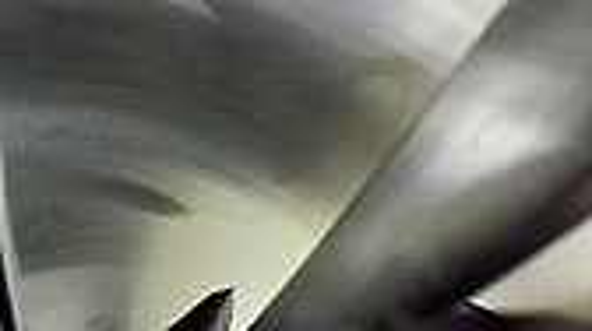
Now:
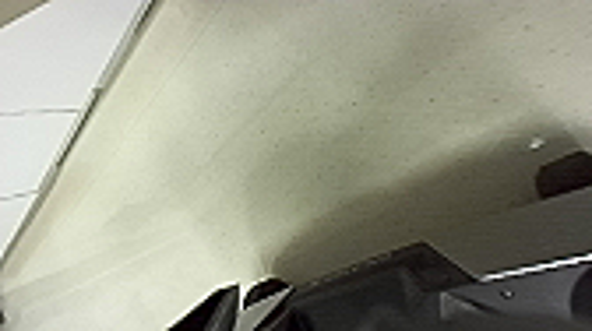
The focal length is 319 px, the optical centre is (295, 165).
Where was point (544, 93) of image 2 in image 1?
out of view
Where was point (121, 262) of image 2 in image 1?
out of view
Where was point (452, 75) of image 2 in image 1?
out of view
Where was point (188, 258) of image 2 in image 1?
out of view
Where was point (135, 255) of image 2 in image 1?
out of view
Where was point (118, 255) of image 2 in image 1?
out of view
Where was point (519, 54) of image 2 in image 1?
out of view
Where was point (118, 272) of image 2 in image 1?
out of view
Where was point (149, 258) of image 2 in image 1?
out of view
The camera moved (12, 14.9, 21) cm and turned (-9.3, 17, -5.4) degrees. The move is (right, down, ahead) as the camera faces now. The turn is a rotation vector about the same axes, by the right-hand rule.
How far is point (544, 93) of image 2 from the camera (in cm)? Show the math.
Match in image 1: out of view, so can't triangulate
Depth by eye: about 46.1 cm
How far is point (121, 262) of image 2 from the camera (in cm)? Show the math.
Match in image 1: out of view, so can't triangulate
Depth by eye: about 110.4 cm
